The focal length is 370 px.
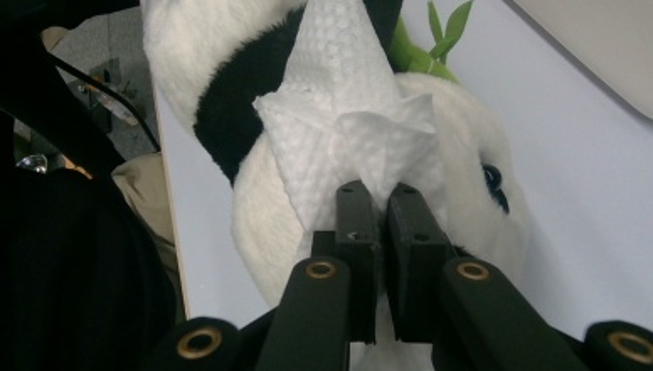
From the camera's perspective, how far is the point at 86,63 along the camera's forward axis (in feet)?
4.730

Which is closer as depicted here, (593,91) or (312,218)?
(312,218)

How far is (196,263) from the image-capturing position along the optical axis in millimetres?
249

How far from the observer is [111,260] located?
1.104 feet

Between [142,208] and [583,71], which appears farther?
[142,208]

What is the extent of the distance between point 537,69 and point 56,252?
0.406 metres

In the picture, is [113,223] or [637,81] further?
[113,223]

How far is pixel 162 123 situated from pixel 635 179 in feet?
1.100

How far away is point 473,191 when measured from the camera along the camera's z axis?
127mm

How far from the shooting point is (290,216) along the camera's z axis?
112mm

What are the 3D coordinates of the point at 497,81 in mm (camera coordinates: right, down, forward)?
(120, -72, 251)

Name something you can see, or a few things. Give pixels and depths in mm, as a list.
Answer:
- crumpled white tissue (352,134): 101 mm

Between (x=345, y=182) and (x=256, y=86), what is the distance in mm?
57

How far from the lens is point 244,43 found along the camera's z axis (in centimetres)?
14.2

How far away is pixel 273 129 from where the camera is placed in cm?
10.9

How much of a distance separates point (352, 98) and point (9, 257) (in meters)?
0.338

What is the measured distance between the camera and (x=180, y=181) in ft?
0.920

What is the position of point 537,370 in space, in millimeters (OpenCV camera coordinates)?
(27, 24, 46)
